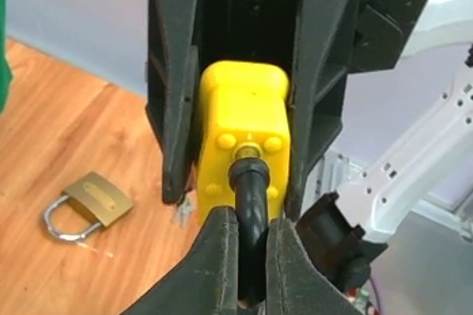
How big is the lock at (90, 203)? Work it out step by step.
Physical size ≈ 9.0 cm
Endpoints: (49, 232), (116, 187)
Size in the image = √((116 - 49)² + (232 - 187)²) = 81 px
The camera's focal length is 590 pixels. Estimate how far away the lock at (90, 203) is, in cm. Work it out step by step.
Distance = focal length · physical size / size in the image = 590 · 9.0 / 81 = 65.6 cm
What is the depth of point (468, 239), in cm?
92.0
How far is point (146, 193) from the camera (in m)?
0.721
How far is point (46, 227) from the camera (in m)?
0.625
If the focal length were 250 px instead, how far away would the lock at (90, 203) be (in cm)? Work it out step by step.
Distance = focal length · physical size / size in the image = 250 · 9.0 / 81 = 27.8 cm
